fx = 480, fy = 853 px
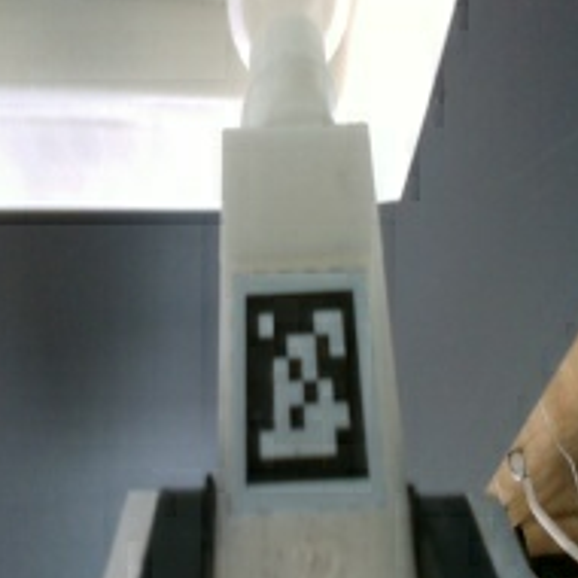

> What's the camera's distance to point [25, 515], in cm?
Roughly 29.9 cm.
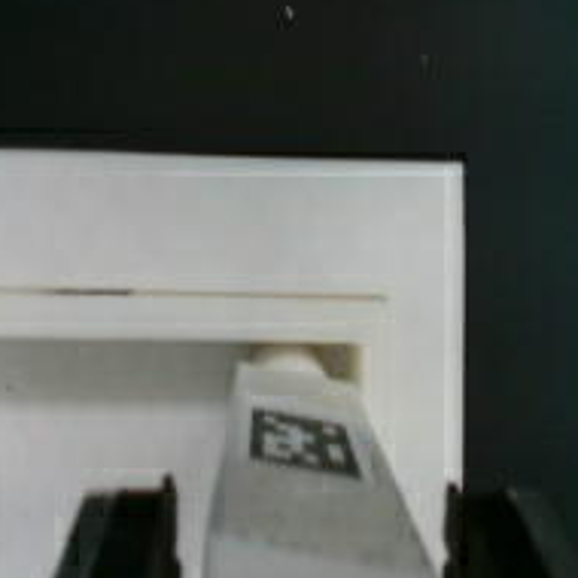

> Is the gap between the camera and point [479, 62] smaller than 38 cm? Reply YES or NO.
YES.
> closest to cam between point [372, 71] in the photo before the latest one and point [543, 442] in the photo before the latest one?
Point [372, 71] in the photo before the latest one.
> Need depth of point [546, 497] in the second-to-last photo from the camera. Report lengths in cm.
Roughly 220.1 cm.
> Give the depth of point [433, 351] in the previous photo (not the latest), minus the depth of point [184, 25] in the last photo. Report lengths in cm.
11.9 cm.
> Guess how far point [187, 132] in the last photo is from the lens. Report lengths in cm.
Roughly 15.2 cm.
